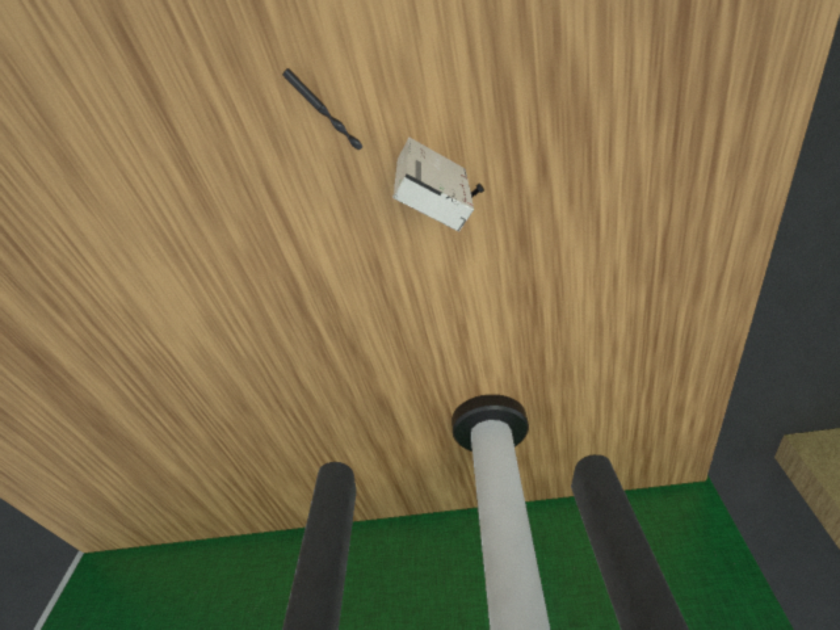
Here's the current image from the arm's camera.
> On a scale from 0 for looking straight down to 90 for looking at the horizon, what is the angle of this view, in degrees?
38°
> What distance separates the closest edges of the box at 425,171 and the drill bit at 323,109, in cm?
3 cm
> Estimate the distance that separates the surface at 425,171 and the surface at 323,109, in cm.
9 cm
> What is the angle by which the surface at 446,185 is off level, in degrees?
90°
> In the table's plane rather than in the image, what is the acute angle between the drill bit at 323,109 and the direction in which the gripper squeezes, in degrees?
49°
